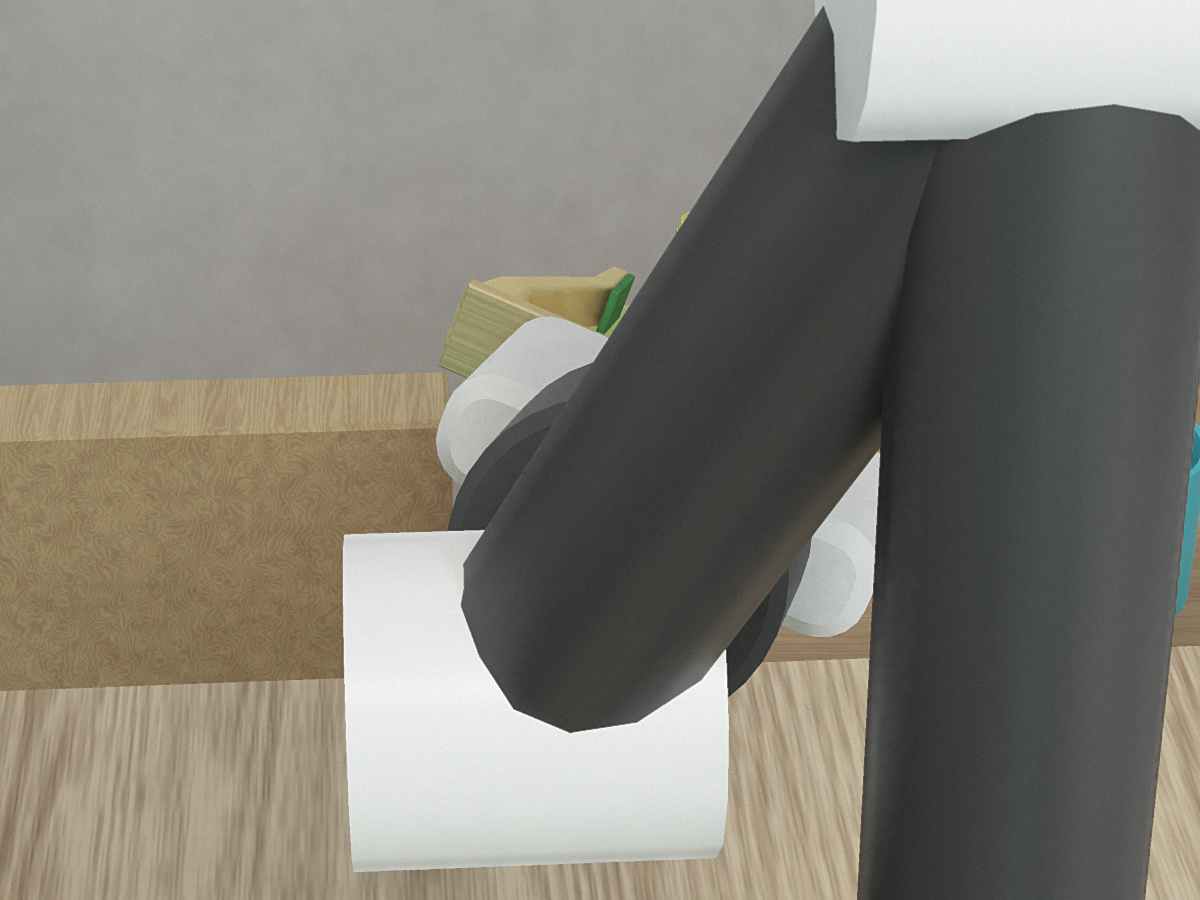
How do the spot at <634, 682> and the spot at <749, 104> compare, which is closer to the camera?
The spot at <634, 682> sits closer.
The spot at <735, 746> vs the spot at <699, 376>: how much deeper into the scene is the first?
The spot at <735, 746> is farther by 72.9 centimetres.
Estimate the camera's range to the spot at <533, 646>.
45.4 centimetres or so.
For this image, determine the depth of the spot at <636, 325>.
About 42.6 centimetres.
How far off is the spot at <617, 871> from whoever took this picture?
Around 107.9 centimetres.
